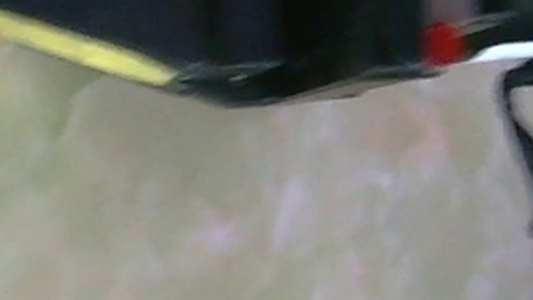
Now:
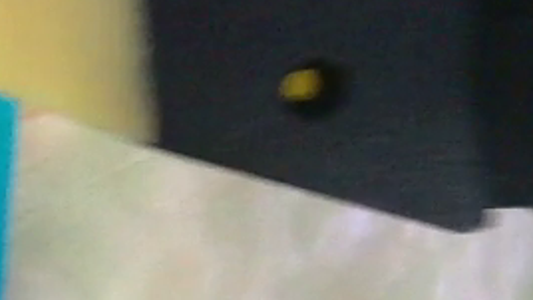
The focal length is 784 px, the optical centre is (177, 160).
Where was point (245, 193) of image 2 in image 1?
[101, 213]
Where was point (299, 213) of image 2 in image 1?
[157, 229]
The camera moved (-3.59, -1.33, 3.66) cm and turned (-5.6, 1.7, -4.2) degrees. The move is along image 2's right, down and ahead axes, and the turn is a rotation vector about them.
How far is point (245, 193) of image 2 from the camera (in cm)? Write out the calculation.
Same point in image 1: (101, 213)
Lens distortion: small
Without the rotation = (101, 213) rotated by (5.6, -1.7, 4.2) degrees = (77, 130)
Parallax in x = 77 - 245 = -168 px
Pixels from centre = 77 - 177 = -100 px
Depth = (focal length * move right - pixels from centre * move ahead) / parallax = (784 * (-3.59) - (-100) * 3.66) / (-168) = (-2814.56 - (-366)) / (-168) = -2448.56 / (-168) = 14.6 cm
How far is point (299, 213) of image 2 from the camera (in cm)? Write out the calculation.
Same point in image 1: (157, 229)
Lens distortion: small
Without the rotation = (157, 229) rotated by (5.6, -1.7, 4.2) degrees = (132, 150)
Parallax in x = 132 - 299 = -167 px
Pixels from centre = 132 - 177 = -45 px
Depth = (focal length * move right - pixels from centre * move ahead) / parallax = (784 * (-3.59) - (-45) * 3.66) / (-167) = (-2814.56 - (-164.7)) / (-167) = -2649.86 / (-167) = 15.9 cm
